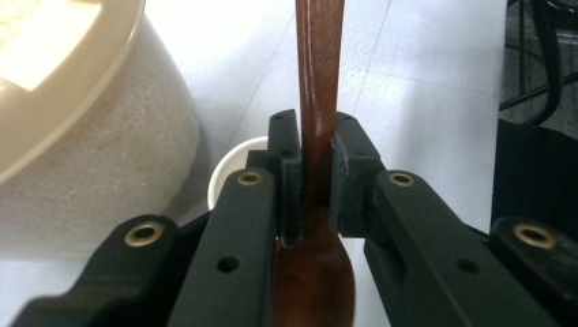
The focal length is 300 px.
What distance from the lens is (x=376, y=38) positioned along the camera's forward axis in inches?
10.96

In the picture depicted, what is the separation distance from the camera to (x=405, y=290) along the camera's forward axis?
6.0 centimetres

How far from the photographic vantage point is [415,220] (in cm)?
6.3

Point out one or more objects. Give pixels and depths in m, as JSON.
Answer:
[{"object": "dark wooden spoon", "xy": [321, 82], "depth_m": 0.090}]

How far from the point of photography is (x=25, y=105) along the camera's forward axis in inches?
3.73

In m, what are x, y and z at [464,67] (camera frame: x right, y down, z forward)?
(0.151, -0.082, 0.251)

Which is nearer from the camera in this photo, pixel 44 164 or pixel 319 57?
pixel 319 57

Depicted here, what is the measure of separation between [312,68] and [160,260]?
66 mm

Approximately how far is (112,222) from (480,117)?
0.877 ft

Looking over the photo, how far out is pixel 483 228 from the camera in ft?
0.629

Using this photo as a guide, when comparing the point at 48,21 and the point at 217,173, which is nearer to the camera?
the point at 48,21

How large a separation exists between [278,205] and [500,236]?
0.173 feet

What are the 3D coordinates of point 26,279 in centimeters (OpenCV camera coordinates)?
(-19.5, 8.7, 21.9)

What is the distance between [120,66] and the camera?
0.399 ft

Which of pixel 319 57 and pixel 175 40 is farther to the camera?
pixel 175 40

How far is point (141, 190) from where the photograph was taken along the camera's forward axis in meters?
0.174

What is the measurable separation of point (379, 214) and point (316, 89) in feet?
0.136

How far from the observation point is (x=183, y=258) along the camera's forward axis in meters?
0.068
